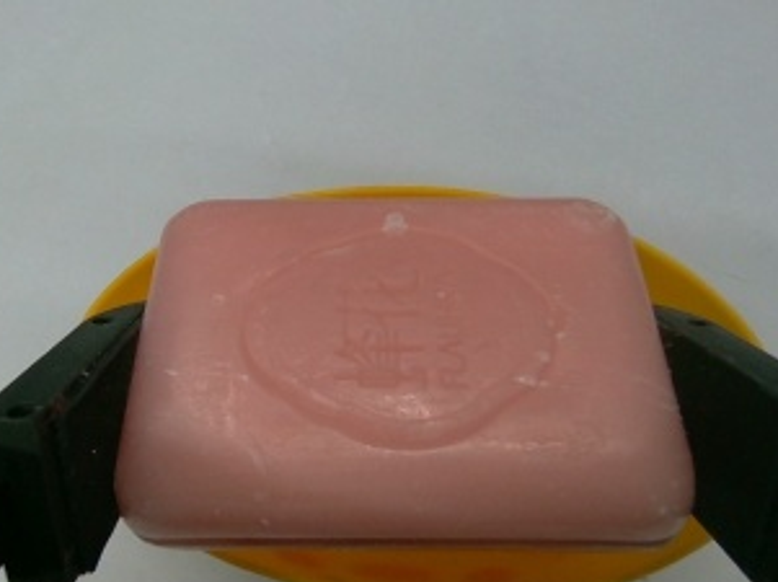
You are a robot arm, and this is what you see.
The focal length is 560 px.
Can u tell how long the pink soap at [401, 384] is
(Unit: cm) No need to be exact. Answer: About 7 centimetres.
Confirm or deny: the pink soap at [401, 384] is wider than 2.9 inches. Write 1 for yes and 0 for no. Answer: 0
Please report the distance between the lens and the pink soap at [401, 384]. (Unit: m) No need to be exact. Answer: The pink soap at [401, 384] sits about 0.07 metres away.
